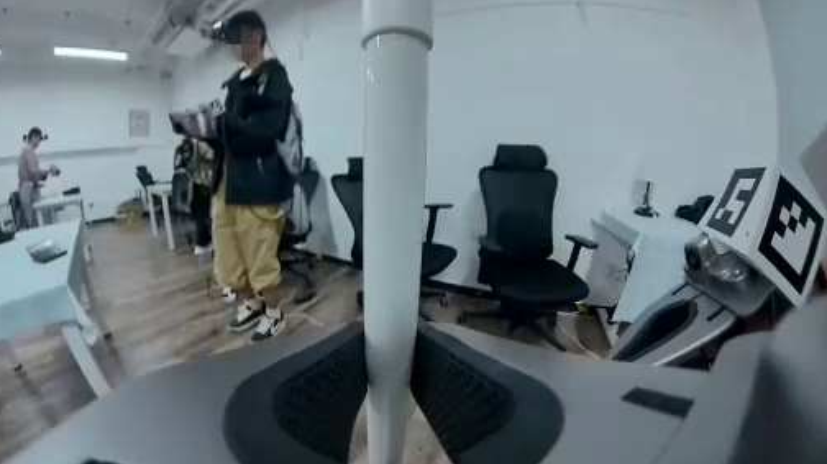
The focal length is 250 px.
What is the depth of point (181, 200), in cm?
237.3
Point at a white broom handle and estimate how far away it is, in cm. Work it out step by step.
Pixel: (394, 197)
Opposite edges: (365, 185), (424, 185)
Size in the image = 424 - 365 = 59 px
Actual size ≈ 1.8 cm
Distance = focal length · actual size / size in the image = 250 · 1.8 / 59 = 7.6 cm
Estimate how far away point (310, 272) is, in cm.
220.3
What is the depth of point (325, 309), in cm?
164.6
